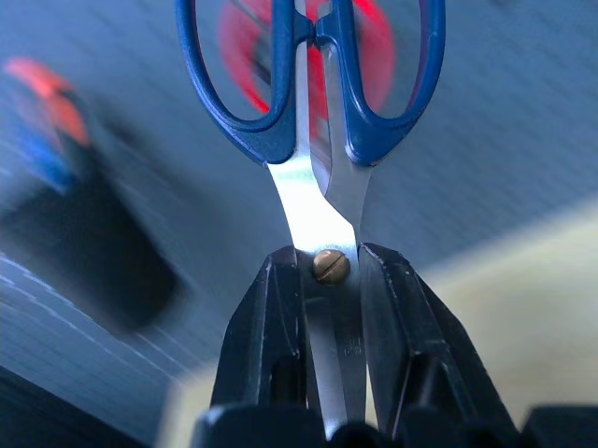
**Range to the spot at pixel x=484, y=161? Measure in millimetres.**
289 millimetres.

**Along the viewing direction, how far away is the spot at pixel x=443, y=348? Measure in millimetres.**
65 millimetres.

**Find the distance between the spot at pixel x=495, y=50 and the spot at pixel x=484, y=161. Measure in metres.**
0.083 metres.

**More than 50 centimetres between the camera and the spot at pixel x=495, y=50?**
No.

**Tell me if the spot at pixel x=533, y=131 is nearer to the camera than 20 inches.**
Yes.

